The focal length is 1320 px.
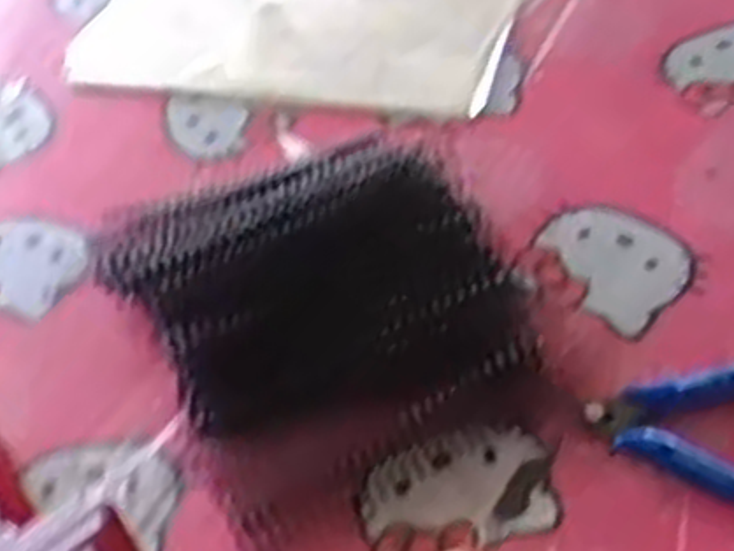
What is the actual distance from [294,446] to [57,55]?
34.8 cm

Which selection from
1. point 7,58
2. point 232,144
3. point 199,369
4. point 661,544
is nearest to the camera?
point 661,544

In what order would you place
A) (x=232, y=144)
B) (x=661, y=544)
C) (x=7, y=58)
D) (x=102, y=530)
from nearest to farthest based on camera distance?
(x=102, y=530) < (x=661, y=544) < (x=232, y=144) < (x=7, y=58)

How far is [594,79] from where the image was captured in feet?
2.378

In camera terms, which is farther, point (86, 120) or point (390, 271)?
point (86, 120)

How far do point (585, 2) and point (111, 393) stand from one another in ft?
1.206

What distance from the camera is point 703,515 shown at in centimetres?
53.4

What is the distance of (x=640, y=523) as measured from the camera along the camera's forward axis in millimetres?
536

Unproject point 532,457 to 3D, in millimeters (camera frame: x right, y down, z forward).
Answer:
(70, 77, 564)

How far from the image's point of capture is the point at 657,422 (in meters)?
0.557

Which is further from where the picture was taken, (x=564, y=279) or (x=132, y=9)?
(x=132, y=9)

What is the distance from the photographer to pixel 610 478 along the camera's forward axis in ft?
1.799

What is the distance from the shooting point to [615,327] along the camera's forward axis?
616 millimetres

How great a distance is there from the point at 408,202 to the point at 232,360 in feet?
0.360

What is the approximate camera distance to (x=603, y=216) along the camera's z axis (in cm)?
65.4

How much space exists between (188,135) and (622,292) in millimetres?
264

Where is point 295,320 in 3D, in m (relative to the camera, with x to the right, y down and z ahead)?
(-0.032, 0.020, 0.595)

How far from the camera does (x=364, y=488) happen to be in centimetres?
55.9

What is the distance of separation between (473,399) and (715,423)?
0.103 meters

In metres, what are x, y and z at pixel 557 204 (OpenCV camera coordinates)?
(0.096, -0.036, 0.665)

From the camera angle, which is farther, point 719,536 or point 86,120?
point 86,120

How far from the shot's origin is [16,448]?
2.039 ft

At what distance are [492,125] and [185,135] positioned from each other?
0.173m
